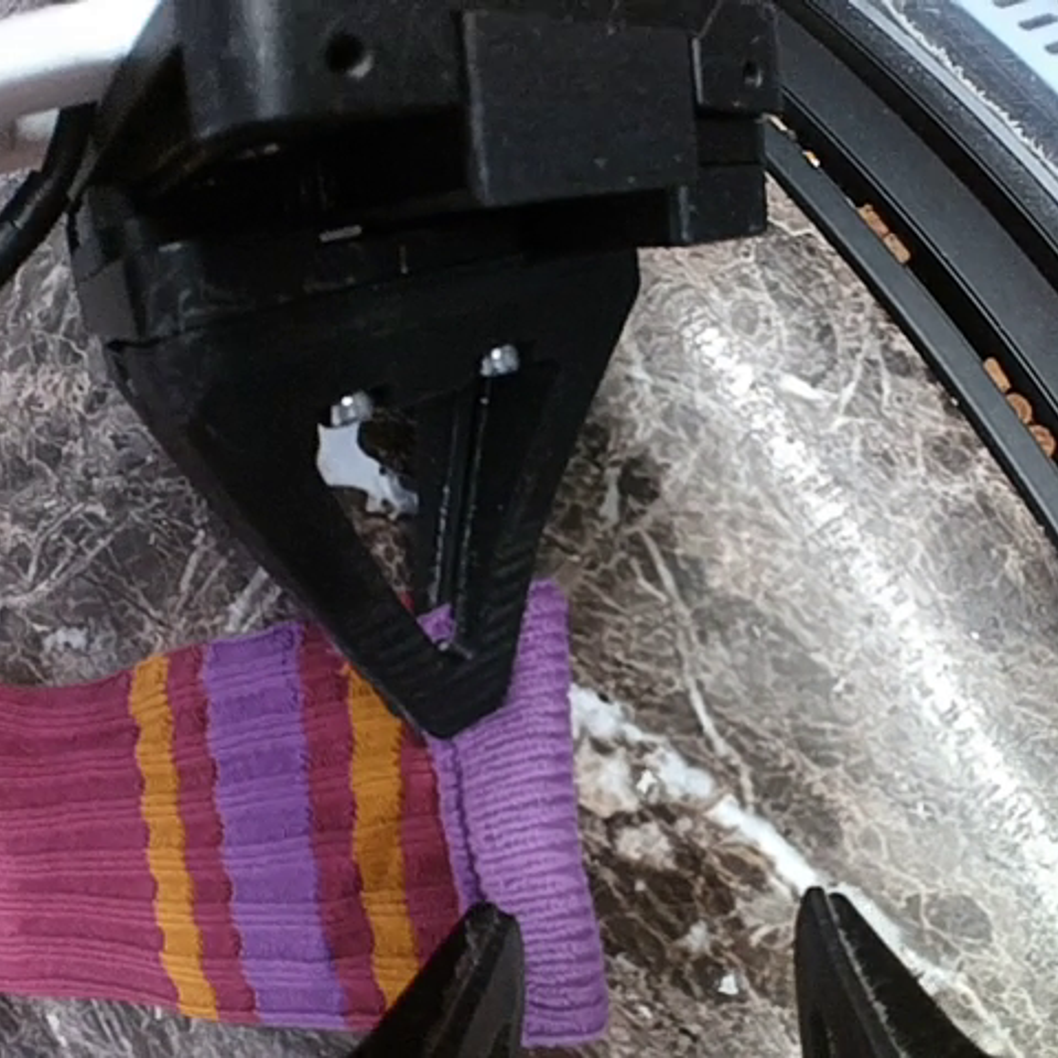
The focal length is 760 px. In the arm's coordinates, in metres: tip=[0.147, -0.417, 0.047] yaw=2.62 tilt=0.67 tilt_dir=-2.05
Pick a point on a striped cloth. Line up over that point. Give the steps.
Striped cloth: pixel (208, 832)
Going straight down, the gripper lands at: (667, 882)
Offset right in the picture: about -0.089 m
Offset up in the picture: about 0.004 m
Picture right, in the arm's axes = (cos(yaw), sin(yaw)) = (cos(2.62), sin(2.62)) = (-0.867, 0.498)
Picture up, in the arm's axes = (-sin(yaw), cos(yaw)) = (-0.498, -0.867)
Move = offset right * picture right + offset up * picture up = -0.089 * (-0.867, 0.498) + 0.004 * (-0.498, -0.867) = (0.075, -0.048) m
Target = tip + move = (0.147, -0.417) + (0.075, -0.048) = (0.222, -0.465) m
Length of the move = sqrt(0.075^2 + (-0.048)^2) = 0.089 m
Lined up before moving (within 0.02 m)? 0.089 >= 0.02, so no
